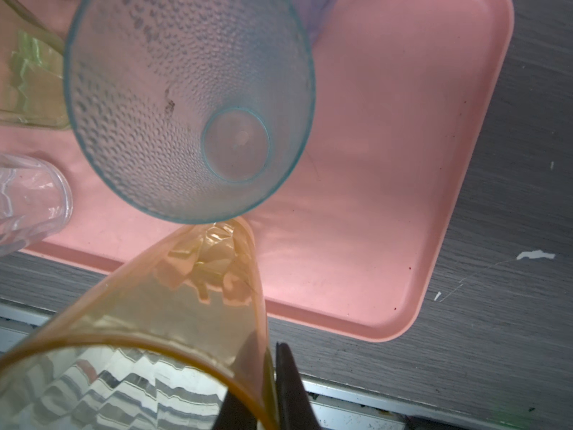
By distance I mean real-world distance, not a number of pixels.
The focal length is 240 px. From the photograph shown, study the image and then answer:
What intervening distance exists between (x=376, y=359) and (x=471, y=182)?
0.533 ft

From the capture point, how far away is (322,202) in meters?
0.20

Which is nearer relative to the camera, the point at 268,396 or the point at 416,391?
the point at 268,396

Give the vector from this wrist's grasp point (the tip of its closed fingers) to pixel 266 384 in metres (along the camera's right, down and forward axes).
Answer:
(-0.001, -0.004, -0.023)

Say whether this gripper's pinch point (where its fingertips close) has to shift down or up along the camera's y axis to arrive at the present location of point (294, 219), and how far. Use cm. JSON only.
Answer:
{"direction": "up", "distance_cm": 4.7}

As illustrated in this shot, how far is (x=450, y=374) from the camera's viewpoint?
224 mm

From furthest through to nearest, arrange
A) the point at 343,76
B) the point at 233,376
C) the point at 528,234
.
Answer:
the point at 528,234 > the point at 343,76 > the point at 233,376

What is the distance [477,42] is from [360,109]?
9.9cm

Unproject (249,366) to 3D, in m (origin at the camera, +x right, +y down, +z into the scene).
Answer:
(-0.011, 0.042, 0.071)

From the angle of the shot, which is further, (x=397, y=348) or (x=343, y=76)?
(x=397, y=348)

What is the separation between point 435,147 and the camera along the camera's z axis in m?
0.20

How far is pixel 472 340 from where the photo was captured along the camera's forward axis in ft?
0.72

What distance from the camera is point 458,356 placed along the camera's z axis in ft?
0.73

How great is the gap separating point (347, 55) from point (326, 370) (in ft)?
0.80

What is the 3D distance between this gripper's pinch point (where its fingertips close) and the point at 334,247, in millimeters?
119

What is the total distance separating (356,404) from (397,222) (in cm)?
15.9

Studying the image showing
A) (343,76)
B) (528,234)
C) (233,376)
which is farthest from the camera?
(528,234)

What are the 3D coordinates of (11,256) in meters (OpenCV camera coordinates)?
(-0.226, 0.032, 0.185)

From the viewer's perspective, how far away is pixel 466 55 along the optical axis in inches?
7.51

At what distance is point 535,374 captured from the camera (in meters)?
0.23

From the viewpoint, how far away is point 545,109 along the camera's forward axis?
20.2 cm

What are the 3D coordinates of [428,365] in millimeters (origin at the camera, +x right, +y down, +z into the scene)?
(127, 127, 221)

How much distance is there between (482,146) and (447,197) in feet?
0.16

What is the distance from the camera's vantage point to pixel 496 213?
209mm

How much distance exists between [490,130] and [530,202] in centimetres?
6.7

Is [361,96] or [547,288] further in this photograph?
[547,288]

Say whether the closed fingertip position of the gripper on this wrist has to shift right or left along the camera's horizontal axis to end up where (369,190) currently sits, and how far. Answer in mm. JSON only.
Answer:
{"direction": "right", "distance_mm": 72}
